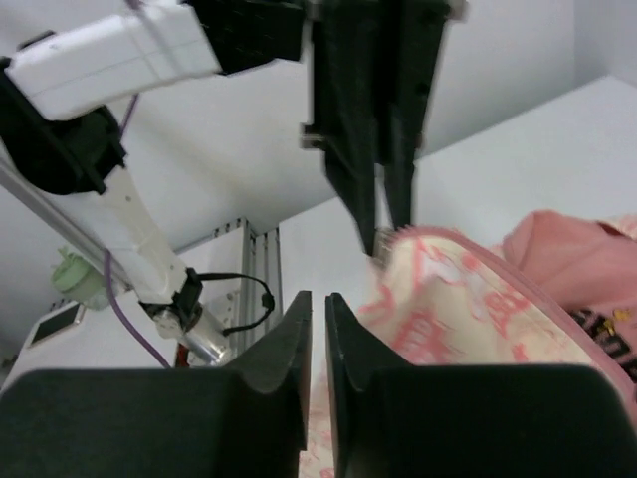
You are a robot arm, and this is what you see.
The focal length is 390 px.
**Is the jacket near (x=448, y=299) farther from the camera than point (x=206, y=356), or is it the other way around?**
point (x=206, y=356)

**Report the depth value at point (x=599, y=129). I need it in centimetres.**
~63.9 cm

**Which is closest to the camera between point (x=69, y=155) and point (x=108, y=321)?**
point (x=69, y=155)

